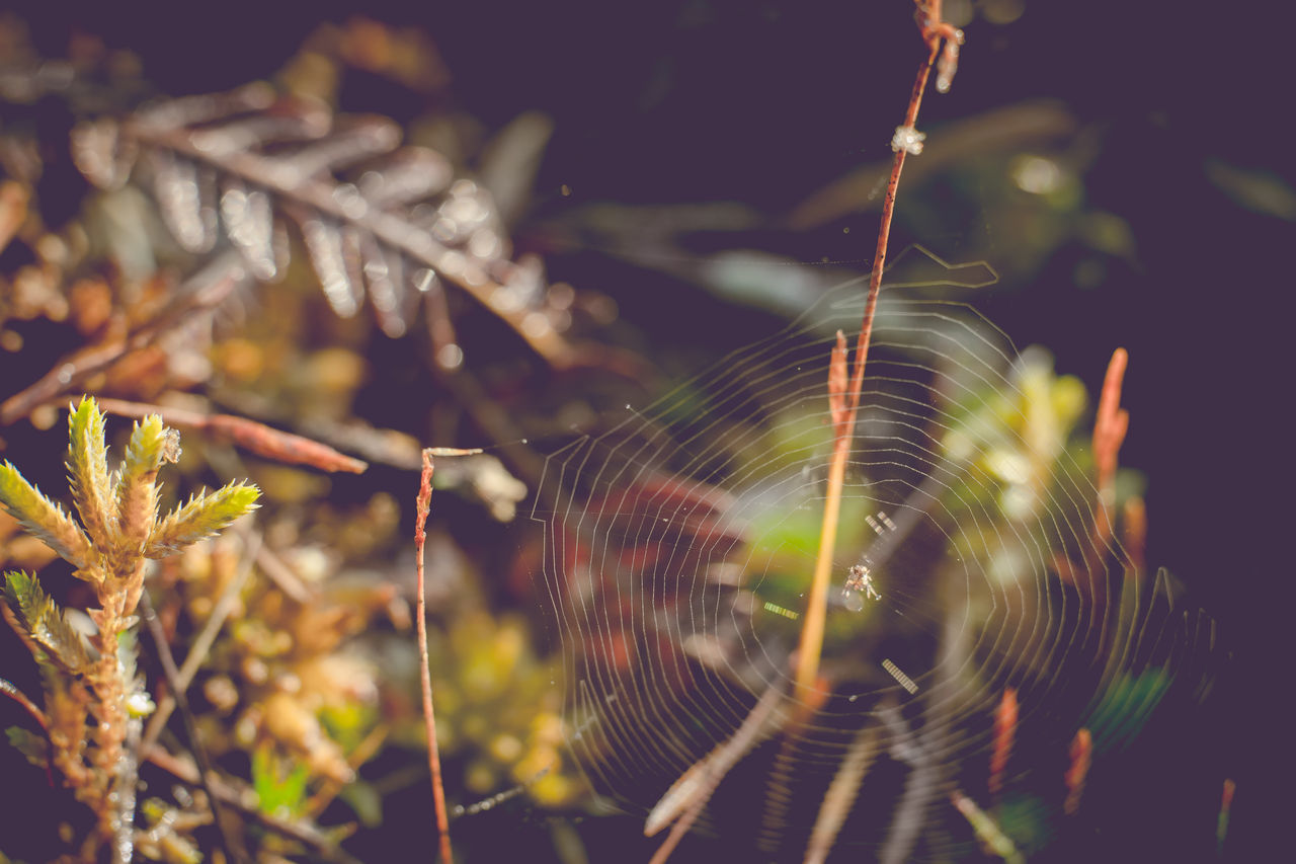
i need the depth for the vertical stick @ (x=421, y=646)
The distance between the lens and the vertical stick @ (x=421, y=646) is 0.106 meters.
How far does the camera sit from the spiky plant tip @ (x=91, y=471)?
The picture puts the spiky plant tip @ (x=91, y=471) at a depth of 0.094 meters.
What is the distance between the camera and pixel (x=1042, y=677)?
The distance between the lens and pixel (x=1042, y=677) is 0.149 meters.
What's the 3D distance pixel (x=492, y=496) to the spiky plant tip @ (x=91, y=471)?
The estimated distance from the spiky plant tip @ (x=91, y=471) to pixel (x=492, y=496) is 0.070 meters.
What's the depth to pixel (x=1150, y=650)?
Relative to the camera, pixel (x=1150, y=650) sits at a depth of 0.145 meters.
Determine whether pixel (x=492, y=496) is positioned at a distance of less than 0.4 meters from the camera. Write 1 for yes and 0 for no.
1
